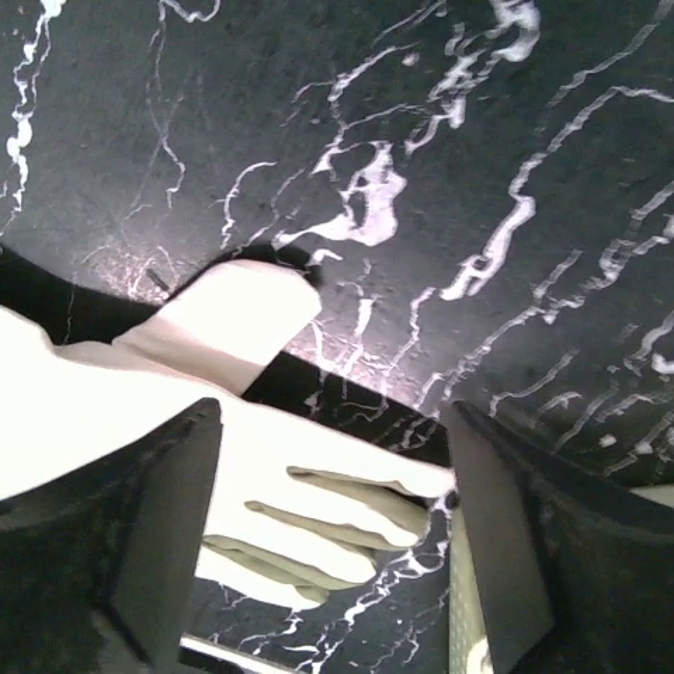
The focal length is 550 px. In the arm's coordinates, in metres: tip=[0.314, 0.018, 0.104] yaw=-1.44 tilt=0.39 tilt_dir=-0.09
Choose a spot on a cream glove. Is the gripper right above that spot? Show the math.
Cream glove: at (6, 410)
Where the gripper would land: (319, 292)
Gap right in the image ≈ -0.136 m
Gap up in the image ≈ -0.050 m
Image right, in the arm's axes = (cos(yaw), sin(yaw)) = (cos(-1.44), sin(-1.44)) = (0.130, -0.991)
Image up, in the arm's axes = (-sin(yaw), cos(yaw)) = (0.991, 0.130)
Move = gap right × image right + gap up × image up = -0.136 × (0.130, -0.991) + (-0.050) × (0.991, 0.130) = (-0.067, 0.128) m
Target = tip + move = (0.314, 0.018) + (-0.067, 0.128) = (0.247, 0.146) m
Distance to move = √((-0.067)² + 0.128²) = 0.144 m
Lined up (within 0.02 m)? 0.144 ≥ 0.02, so no
